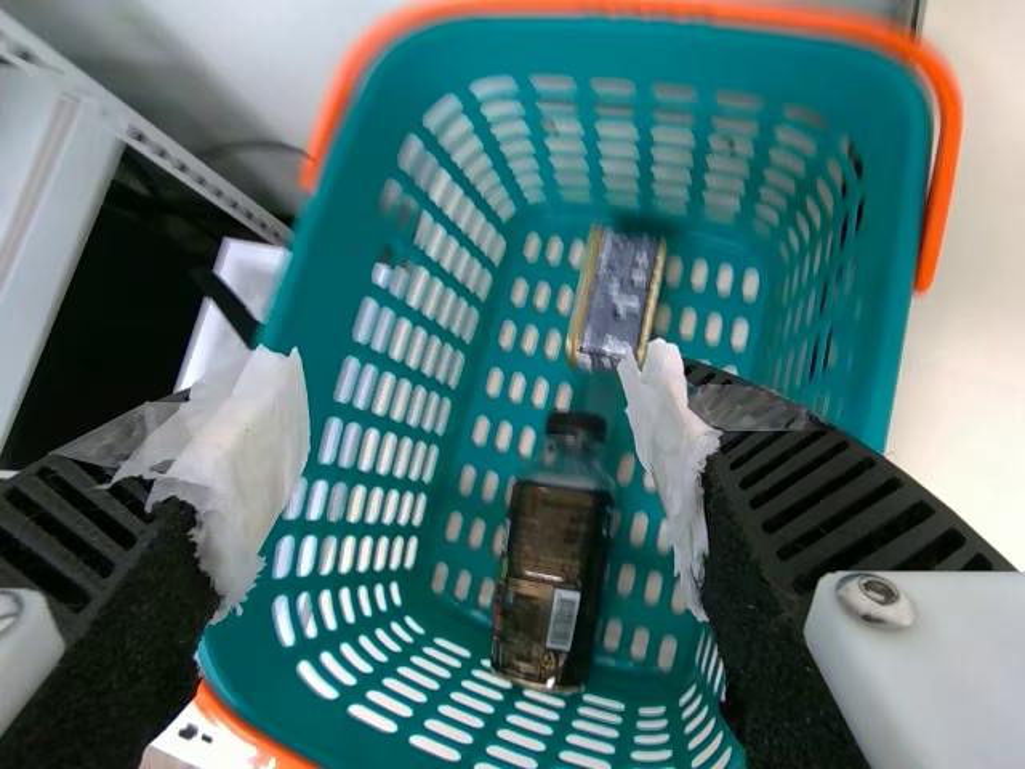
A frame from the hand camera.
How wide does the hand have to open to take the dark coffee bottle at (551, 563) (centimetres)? I'd say 5.9 cm.
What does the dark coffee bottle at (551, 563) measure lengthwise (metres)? 0.165 m, roughly.
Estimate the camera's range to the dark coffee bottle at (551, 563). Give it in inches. Around 14.5 in.
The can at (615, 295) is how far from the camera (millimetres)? Approximately 418 mm.
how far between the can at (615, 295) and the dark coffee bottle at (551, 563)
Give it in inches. Around 7.0 in, point to point.
